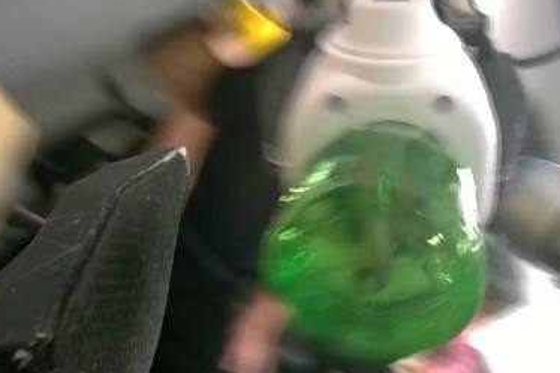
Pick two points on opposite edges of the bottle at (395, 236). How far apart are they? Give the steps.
True size ≈ 4.7 cm
Endpoints: (306, 338), (457, 167)
Size in the image = √((457 − 306)² + (338 − 167)²) = 228 px
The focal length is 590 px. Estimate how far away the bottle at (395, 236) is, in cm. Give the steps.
Depth = focal length × true size / size in the image = 590 × 4.7 / 228 = 12.2 cm
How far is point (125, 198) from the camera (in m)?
0.077
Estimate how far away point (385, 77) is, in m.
0.138
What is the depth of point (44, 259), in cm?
6.7
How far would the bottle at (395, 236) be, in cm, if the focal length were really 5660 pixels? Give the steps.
Depth = focal length × true size / size in the image = 5660 × 4.7 / 228 = 116.7 cm
